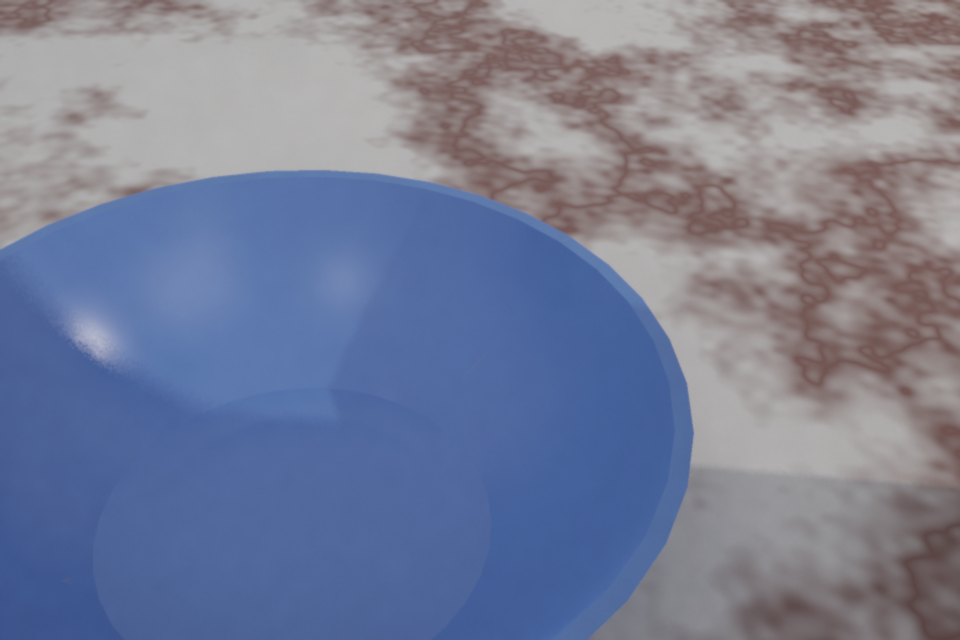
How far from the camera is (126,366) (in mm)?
204

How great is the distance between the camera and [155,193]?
0.682ft

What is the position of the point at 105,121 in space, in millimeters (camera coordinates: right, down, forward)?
(-117, -62, 315)

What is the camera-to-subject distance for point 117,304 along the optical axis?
0.205 metres

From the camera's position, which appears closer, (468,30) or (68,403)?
(68,403)

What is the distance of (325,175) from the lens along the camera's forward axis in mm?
216

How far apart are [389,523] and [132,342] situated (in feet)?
0.216

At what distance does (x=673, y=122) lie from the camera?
0.328 meters

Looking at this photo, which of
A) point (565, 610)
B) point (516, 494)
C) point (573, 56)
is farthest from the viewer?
point (573, 56)

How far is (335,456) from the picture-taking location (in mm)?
201

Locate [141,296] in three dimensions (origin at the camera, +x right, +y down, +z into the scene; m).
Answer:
(-0.070, -0.005, 0.208)

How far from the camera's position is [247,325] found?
0.216m

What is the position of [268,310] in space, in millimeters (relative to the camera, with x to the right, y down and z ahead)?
(-46, -2, 218)

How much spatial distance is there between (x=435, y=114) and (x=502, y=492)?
169 mm

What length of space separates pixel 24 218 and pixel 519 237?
0.146m

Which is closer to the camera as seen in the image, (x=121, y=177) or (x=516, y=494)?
(x=516, y=494)

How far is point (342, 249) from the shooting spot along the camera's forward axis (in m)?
0.219

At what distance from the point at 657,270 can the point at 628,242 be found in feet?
0.046

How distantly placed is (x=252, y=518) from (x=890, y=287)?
171 mm

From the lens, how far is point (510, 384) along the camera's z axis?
0.203m

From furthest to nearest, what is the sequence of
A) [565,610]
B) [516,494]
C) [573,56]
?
[573,56] > [516,494] > [565,610]

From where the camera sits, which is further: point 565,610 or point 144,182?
point 144,182

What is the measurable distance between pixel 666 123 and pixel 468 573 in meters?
0.194
